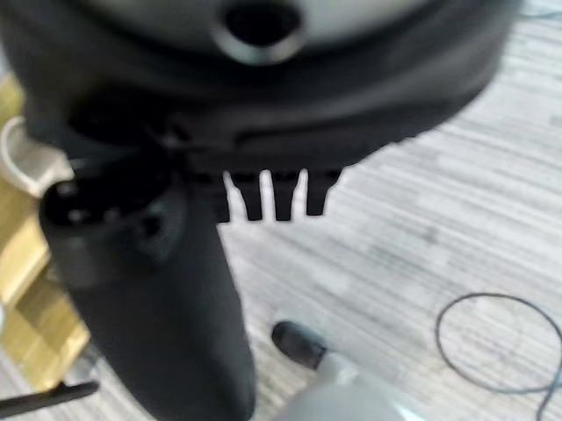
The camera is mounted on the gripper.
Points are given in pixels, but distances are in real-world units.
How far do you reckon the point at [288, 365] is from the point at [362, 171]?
43.9 centimetres
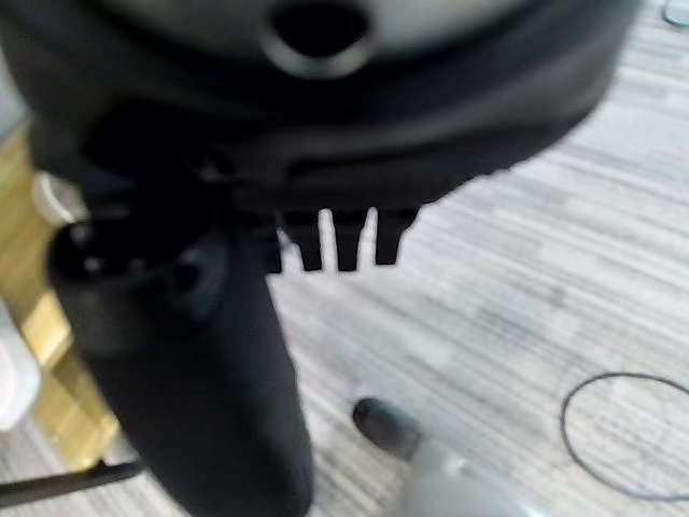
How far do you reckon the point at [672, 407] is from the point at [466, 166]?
61.1 centimetres
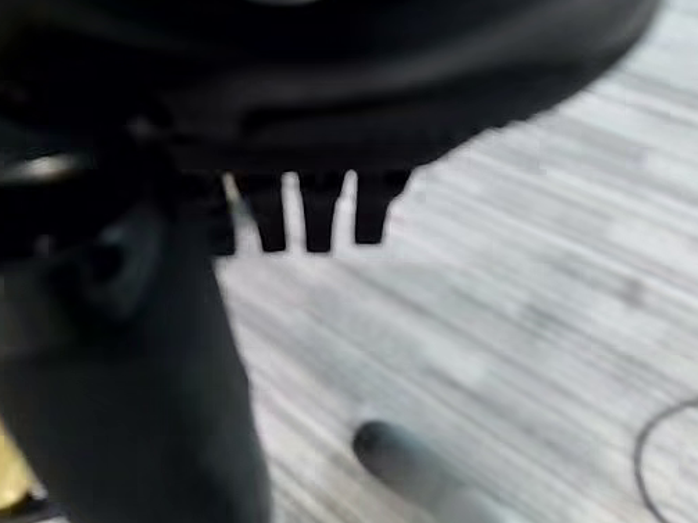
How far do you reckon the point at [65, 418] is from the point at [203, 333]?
2.6 centimetres
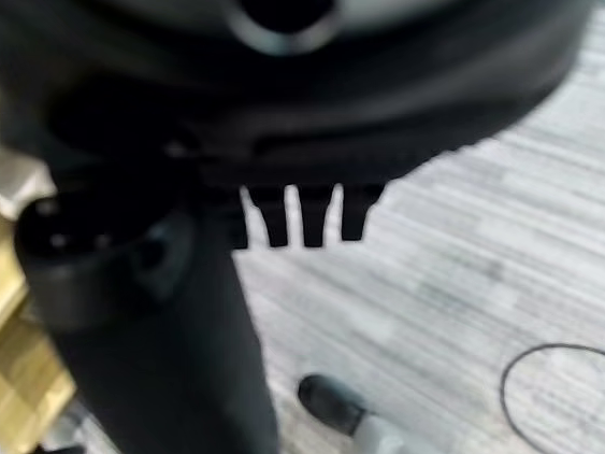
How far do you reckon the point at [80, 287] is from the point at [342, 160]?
5.5 centimetres
